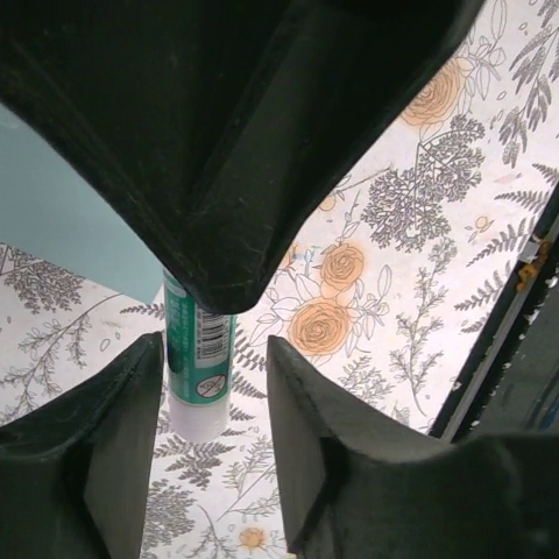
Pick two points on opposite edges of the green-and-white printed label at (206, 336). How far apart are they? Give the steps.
Actual size: about 1.8 cm
Edge pixels: (167, 338), (233, 336)
Size in pixels = sqrt((233 - 167)^2 + (338 - 336)^2) = 66 px
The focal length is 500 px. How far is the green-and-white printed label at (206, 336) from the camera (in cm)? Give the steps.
Depth = focal length * actual size / size in pixels = 500 * 1.8 / 66 = 13.6 cm
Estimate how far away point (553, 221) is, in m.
0.313
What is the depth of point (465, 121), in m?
0.275
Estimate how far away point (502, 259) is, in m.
0.314
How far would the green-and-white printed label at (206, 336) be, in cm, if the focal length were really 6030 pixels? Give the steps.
Depth = focal length * actual size / size in pixels = 6030 * 1.8 / 66 = 164.5 cm
